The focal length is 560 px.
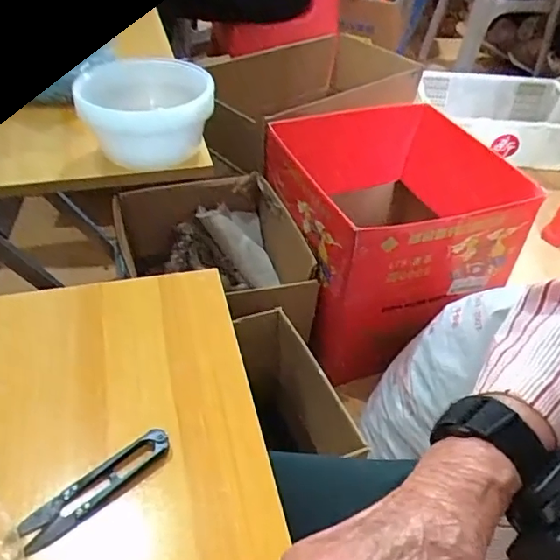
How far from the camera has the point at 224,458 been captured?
1.192ft

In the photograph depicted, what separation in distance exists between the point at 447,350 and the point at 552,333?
44.4 cm

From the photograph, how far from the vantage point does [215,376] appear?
41.4 centimetres

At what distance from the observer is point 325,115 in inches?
41.59

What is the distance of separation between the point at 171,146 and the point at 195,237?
17.55 inches

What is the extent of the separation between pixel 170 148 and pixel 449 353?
42.8 centimetres

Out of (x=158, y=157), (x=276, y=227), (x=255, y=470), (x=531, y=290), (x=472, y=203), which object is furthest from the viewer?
(x=472, y=203)

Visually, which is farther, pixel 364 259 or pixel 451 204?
pixel 451 204

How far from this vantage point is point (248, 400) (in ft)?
1.293

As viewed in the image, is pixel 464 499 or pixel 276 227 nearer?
pixel 464 499

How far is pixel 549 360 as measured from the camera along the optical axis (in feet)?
0.896

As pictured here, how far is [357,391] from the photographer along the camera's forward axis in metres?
1.038

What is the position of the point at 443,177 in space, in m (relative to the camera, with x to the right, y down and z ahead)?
(0.359, -0.226, 1.222)

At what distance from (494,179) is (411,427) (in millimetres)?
734

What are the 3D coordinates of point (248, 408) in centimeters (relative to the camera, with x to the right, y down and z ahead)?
(-2.2, 9.0, 38.9)

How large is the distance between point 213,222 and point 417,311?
1.301 ft

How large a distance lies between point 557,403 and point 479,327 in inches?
16.90

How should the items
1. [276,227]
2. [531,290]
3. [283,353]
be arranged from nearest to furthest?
1. [531,290]
2. [283,353]
3. [276,227]

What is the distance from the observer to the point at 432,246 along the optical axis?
0.854 meters

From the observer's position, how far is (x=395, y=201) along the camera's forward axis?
1.261 meters

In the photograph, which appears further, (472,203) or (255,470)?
(472,203)

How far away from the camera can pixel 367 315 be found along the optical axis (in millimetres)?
945

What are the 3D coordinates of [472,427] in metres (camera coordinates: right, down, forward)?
(0.087, 0.067, 0.251)
